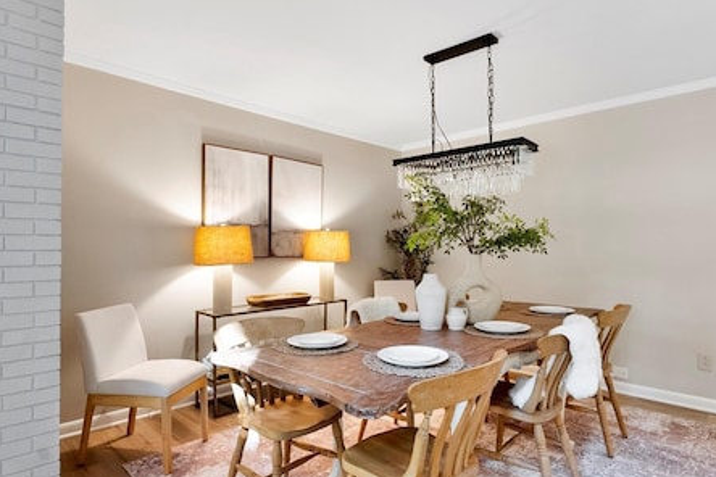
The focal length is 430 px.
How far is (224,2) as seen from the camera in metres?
2.15

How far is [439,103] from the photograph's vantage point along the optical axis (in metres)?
3.69

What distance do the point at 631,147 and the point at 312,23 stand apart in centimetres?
278

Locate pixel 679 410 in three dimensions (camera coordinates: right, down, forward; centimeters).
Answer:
(235, 125, 324)

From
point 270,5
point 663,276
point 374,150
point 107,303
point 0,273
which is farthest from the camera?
point 374,150

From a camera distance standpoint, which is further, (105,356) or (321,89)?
(321,89)

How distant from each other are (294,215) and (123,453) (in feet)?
7.31

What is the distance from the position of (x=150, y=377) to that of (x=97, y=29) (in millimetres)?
1983

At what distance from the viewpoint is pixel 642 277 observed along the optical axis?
3512 millimetres

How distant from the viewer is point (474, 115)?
400cm

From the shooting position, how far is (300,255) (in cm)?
400

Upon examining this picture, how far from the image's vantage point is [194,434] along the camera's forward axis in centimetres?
275

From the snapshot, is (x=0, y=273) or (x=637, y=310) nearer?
(x=0, y=273)

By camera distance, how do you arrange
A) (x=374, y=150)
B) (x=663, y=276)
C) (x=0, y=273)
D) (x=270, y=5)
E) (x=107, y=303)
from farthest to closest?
(x=374, y=150), (x=663, y=276), (x=107, y=303), (x=270, y=5), (x=0, y=273)

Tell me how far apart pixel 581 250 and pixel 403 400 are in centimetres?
306

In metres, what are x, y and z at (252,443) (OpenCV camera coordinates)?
(-0.64, 1.23, 2.58)

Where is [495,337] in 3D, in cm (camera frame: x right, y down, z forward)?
(69, 50, 220)

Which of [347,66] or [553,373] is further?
[347,66]

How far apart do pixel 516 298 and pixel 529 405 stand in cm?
233

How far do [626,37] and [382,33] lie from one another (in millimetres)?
1418

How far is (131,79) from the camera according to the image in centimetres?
295

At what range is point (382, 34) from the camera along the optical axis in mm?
2486

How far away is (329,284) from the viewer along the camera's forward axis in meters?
4.05
